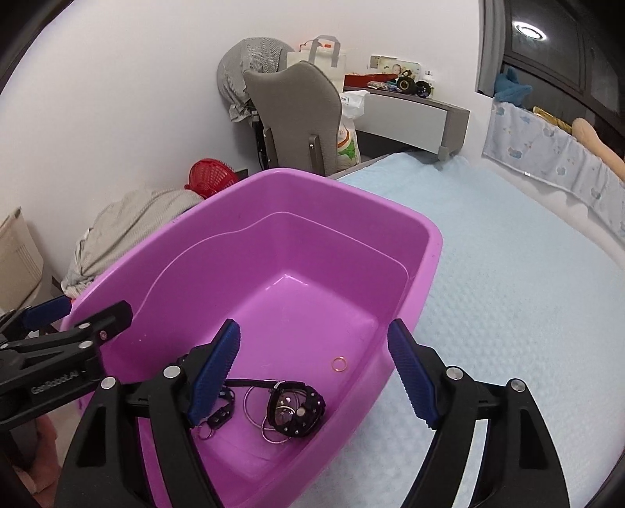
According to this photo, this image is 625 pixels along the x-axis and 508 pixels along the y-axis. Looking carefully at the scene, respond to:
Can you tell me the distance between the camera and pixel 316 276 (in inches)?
15.53

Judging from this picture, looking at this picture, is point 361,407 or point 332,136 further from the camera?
point 332,136

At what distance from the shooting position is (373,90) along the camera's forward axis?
2.495ft

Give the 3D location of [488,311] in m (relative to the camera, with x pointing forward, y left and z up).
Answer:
(0.362, -0.331, -0.084)

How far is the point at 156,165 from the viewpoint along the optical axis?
91.3cm

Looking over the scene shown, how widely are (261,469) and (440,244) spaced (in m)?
0.327

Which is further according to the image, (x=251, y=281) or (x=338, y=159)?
(x=338, y=159)

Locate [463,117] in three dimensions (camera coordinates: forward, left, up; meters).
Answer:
(0.774, -0.682, 0.683)

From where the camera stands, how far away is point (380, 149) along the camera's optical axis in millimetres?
951

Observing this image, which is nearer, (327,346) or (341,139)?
(327,346)

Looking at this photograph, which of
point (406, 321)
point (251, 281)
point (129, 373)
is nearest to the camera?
point (406, 321)

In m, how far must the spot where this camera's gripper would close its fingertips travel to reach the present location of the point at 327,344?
0.221

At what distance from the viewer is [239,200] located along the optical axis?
0.975 ft

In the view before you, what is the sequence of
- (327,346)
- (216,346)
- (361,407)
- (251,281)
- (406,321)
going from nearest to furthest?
(216,346) → (361,407) → (406,321) → (327,346) → (251,281)

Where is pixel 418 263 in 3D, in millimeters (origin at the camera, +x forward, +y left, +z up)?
(233, -109, 3)

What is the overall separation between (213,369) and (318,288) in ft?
1.055

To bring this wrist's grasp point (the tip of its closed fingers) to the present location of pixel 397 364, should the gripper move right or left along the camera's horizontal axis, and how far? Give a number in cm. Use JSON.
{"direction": "right", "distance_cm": 3.8}

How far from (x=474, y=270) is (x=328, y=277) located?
330 millimetres

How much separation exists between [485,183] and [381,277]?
0.859m

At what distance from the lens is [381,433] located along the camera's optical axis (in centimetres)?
24.2

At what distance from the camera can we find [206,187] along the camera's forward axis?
0.963 m

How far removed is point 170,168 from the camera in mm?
977

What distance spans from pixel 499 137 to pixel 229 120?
4.602ft

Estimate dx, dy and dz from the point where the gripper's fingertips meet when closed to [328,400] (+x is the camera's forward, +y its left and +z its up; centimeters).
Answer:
(14.8, -1.7, -13.7)

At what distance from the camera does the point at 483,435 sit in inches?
8.41

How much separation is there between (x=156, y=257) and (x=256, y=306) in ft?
0.625

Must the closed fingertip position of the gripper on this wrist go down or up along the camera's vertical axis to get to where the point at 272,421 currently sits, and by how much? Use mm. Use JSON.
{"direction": "down", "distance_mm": 144}
